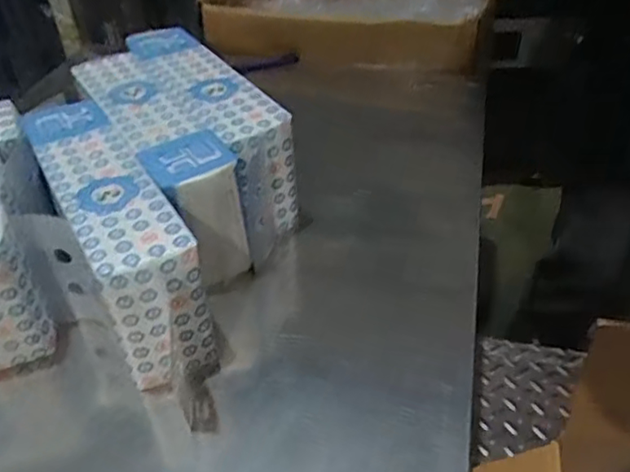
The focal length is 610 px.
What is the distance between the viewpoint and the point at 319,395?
62.3 centimetres

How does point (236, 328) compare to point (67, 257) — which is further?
point (236, 328)

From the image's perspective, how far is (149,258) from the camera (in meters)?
0.53

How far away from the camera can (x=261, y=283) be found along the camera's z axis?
2.443 ft

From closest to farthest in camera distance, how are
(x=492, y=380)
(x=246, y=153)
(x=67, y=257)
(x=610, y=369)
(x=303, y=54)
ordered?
1. (x=610, y=369)
2. (x=67, y=257)
3. (x=246, y=153)
4. (x=492, y=380)
5. (x=303, y=54)

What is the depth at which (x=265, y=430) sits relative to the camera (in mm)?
582

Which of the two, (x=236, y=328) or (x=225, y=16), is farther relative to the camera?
(x=225, y=16)

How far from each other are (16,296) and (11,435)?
194 mm

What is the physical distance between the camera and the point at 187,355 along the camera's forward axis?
23.79 inches

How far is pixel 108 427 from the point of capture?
73.9 cm

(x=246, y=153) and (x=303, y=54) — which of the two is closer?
(x=246, y=153)

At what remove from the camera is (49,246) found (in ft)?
1.98

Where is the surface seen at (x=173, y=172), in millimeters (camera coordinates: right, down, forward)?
(-145, -65, 625)

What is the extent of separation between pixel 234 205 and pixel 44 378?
281 mm

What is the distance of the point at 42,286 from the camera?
658 mm

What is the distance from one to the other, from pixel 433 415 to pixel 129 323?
0.29 metres

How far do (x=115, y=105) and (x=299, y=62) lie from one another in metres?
0.55

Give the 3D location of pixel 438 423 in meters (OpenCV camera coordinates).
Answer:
(0.114, 0.173, 0.564)

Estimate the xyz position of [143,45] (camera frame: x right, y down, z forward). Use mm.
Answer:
(-243, -271, 866)

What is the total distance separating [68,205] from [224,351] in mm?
217

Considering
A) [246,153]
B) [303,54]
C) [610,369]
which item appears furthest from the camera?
[303,54]

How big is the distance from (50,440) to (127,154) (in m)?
0.34

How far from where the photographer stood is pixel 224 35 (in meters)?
1.29
